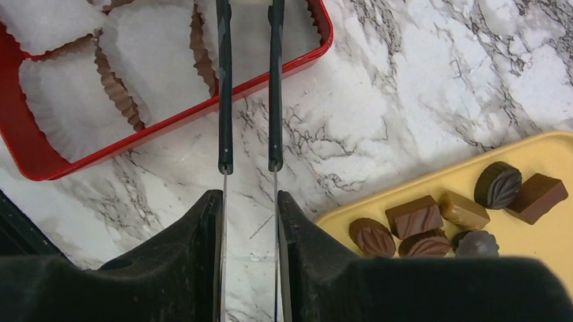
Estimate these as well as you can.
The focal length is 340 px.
Prompt: How far to go forward till I'm level with the tan round chocolate at 371,237?
Response: ~1.2 in.

Prompt: Tell the distance of the fingers tips to the yellow tray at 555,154.
Response: ~9.4 in.

Prompt: Does the tan round chocolate at 371,237 appear on the left or right relative to the tool tip?
Response: Right.

